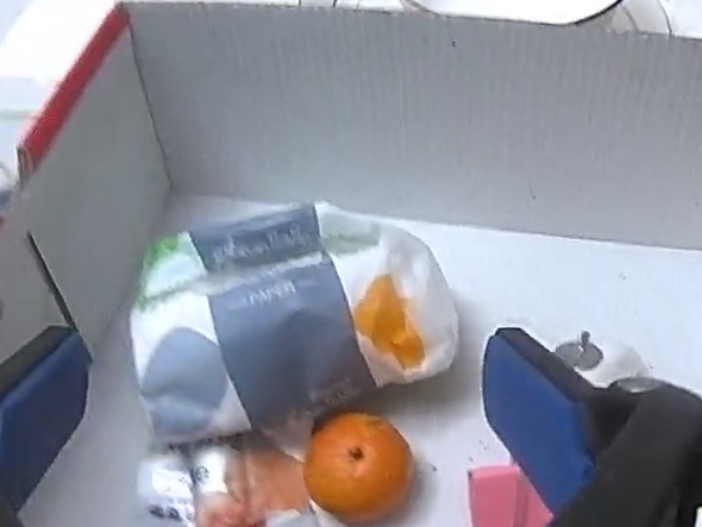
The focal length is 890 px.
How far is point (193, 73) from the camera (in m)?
0.358
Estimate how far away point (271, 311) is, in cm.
28.3
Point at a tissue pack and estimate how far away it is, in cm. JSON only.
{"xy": [274, 325], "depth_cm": 28.2}
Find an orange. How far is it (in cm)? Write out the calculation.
Position in the image: (359, 468)
Endpoints: (301, 469), (417, 469)
Apparent span = 417 - 301 = 116 px
Real span ≈ 3.8 cm
Depth = focal length · real span / apparent span = 890 · 3.8 / 116 = 29.2 cm
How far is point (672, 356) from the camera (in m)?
0.312
